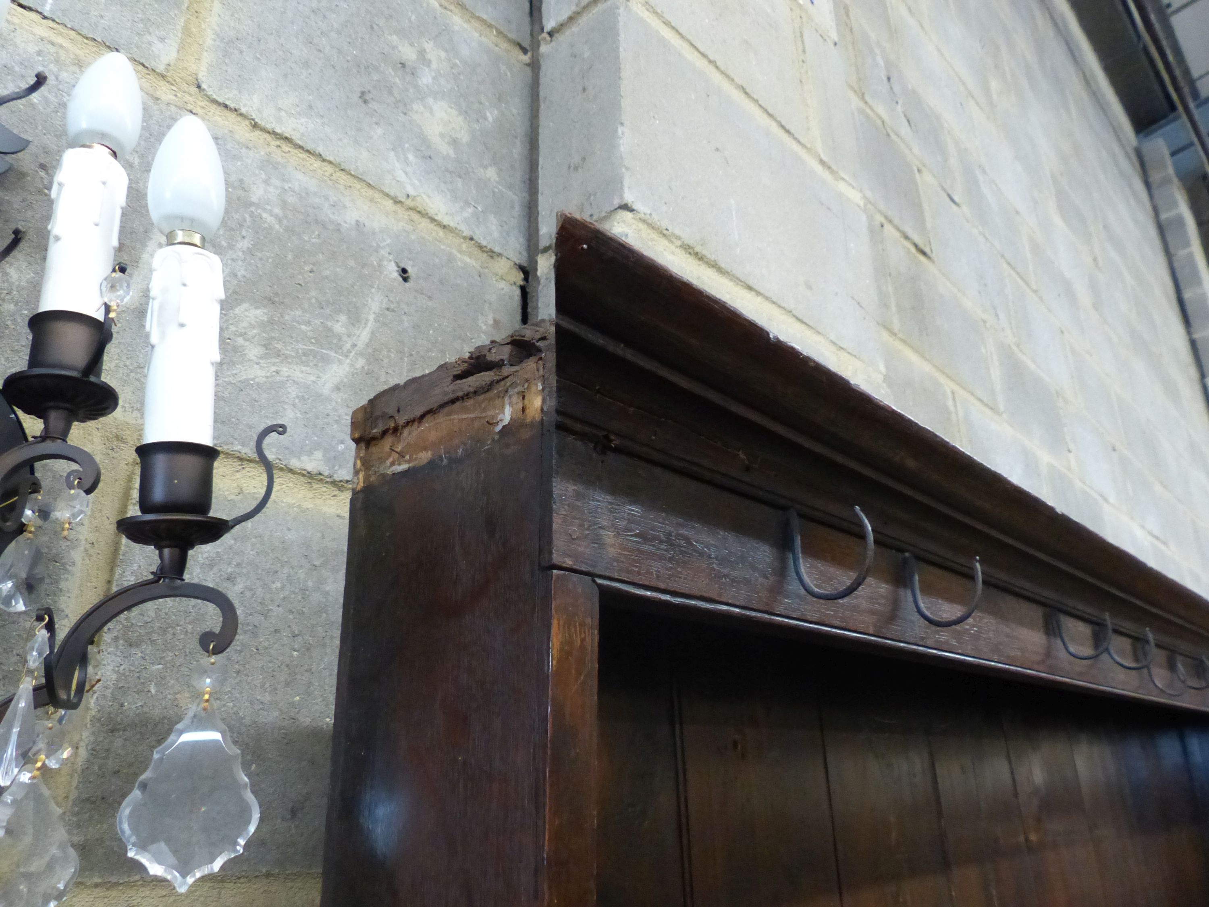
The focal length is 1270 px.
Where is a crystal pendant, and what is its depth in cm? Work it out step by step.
Pixel: (190, 797)
Endpoints: (173, 884), (212, 659)
Apparent span = √((212 − 173)² + (884 − 659)²) = 228 px
True span ≈ 9.6 cm
Distance from the camera = focal length × true span ÷ apparent span = 1270 × 9.6 ÷ 228 = 53.5 cm
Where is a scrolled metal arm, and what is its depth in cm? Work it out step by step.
Pixel: (115, 606)
Endpoints: (45, 669), (224, 594)
Apparent span = √((224 − 45)² + (669 − 594)²) = 194 px
True span ≈ 8.3 cm
Distance from the camera = focal length × true span ÷ apparent span = 1270 × 8.3 ÷ 194 = 54.3 cm
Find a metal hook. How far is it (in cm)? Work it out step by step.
Pixel: (267, 475)
Endpoints: (246, 521), (277, 422)
Apparent span = √((277 − 246)² + (521 − 422)²) = 104 px
True span ≈ 4.9 cm
Distance from the camera = focal length × true span ÷ apparent span = 1270 × 4.9 ÷ 104 = 59.8 cm
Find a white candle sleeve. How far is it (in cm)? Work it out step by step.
Pixel: (181, 346)
Endpoints: (177, 440), (186, 244)
Apparent span = √((186 − 177)² + (440 − 244)²) = 196 px
True span ≈ 8.7 cm
Distance from the camera = focal length × true span ÷ apparent span = 1270 × 8.7 ÷ 196 = 56.4 cm
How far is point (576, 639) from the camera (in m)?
0.574
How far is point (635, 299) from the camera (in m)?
0.599
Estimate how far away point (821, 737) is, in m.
0.933
